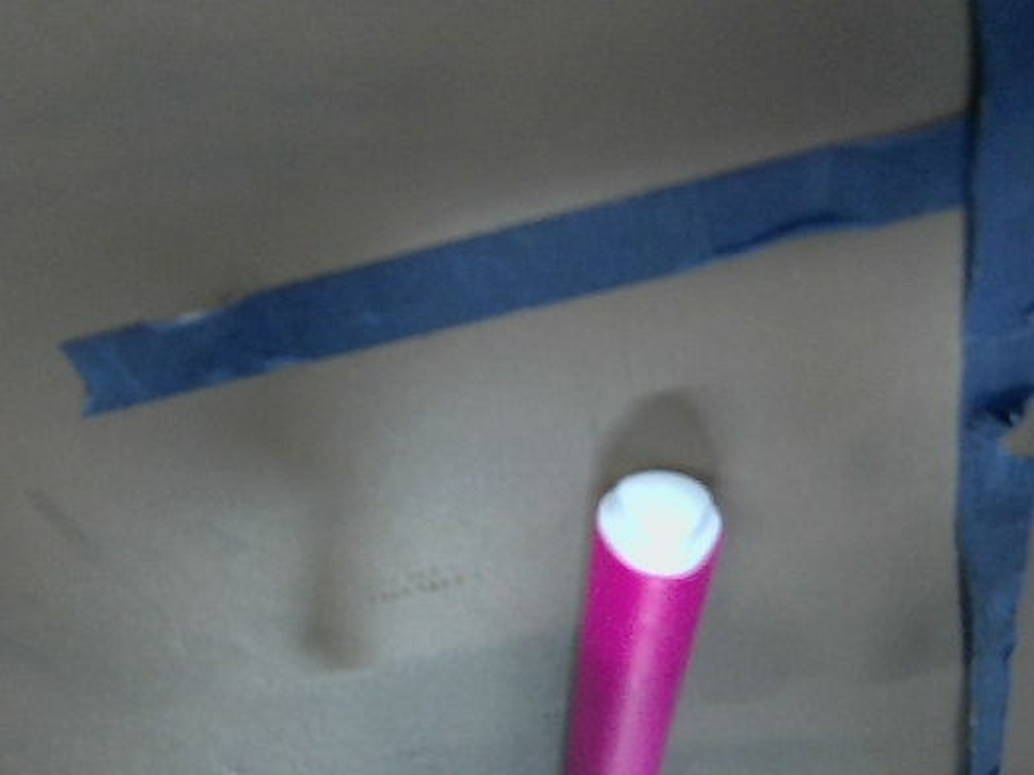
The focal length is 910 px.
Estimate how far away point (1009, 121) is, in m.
0.09
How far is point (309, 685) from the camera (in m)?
0.14
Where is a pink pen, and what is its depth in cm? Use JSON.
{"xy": [655, 544], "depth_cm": 10.9}
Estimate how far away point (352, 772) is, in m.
0.16
